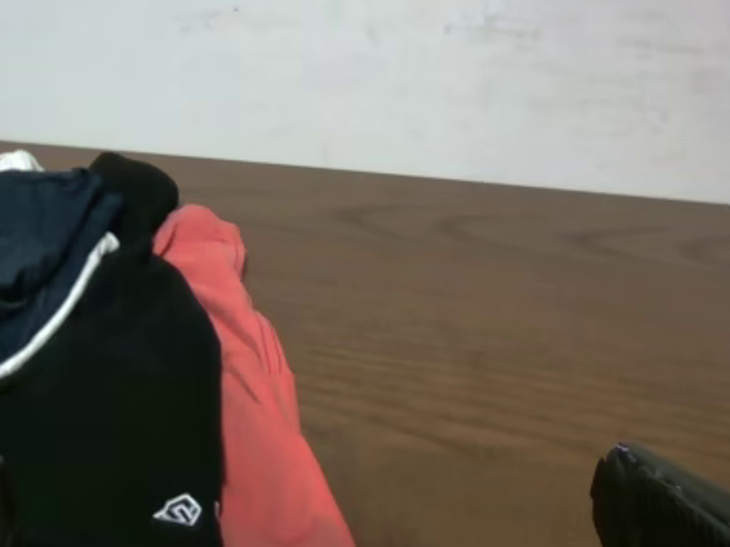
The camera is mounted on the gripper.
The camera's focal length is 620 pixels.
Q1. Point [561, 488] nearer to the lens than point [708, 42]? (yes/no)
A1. Yes.

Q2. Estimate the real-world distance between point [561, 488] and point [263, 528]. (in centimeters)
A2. 14.5 cm.

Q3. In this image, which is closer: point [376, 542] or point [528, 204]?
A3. Point [376, 542].

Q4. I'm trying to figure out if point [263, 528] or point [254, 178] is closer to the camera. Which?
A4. Point [263, 528].

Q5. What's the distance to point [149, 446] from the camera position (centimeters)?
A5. 27.9 cm.

